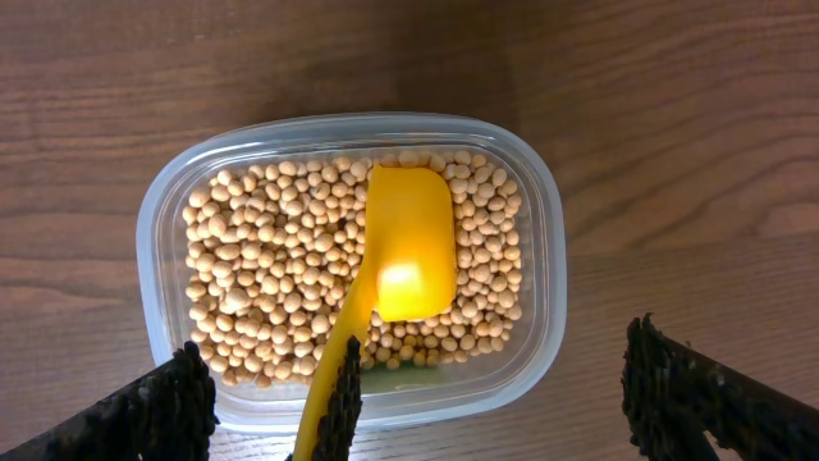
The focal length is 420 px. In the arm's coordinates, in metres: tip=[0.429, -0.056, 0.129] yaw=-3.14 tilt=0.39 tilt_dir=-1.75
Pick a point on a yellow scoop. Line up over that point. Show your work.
Yellow scoop: pixel (405, 279)
Spot straight below the gripper: (394, 313)
Offset right in the picture ≈ 0.004 m
Offset up in the picture ≈ 0.014 m
Picture right, in the arm's axes = (cos(yaw), sin(yaw)) = (cos(-3.14), sin(-3.14)) = (-1.000, -0.002)
Picture up, in the arm's axes = (-sin(yaw), cos(yaw)) = (0.002, -1.000)
Move = offset right * picture right + offset up * picture up = 0.004 * (-1.000, -0.002) + 0.014 * (0.002, -1.000) = (-0.004, -0.014) m
Goal = tip + move = (0.429, -0.056) + (-0.004, -0.014) = (0.425, -0.070) m
Distance to move = sqrt((-0.004)^2 + (-0.014)^2) = 0.015 m
Lined up before moving (within 0.02 m)? 0.015 < 0.02, so yes
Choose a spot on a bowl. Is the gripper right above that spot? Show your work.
Bowl: pixel (413, 396)
Spot straight below the gripper: (394, 313)
Offset right in the picture ≈ 0.009 m
Offset up in the picture ≈ -0.035 m
Picture right, in the arm's axes = (cos(yaw), sin(yaw)) = (cos(-3.14), sin(-3.14)) = (-1.000, -0.002)
Picture up, in the arm's axes = (-sin(yaw), cos(yaw)) = (0.002, -1.000)
Move = offset right * picture right + offset up * picture up = 0.009 * (-1.000, -0.002) + (-0.035) * (0.002, -1.000) = (-0.009, 0.035) m
Goal = tip + move = (0.429, -0.056) + (-0.009, 0.035) = (0.420, -0.021) m
Distance to move = sqrt((-0.009)^2 + 0.035^2) = 0.036 m
Lined up (within 0.02 m)? 0.036 >= 0.02, so no
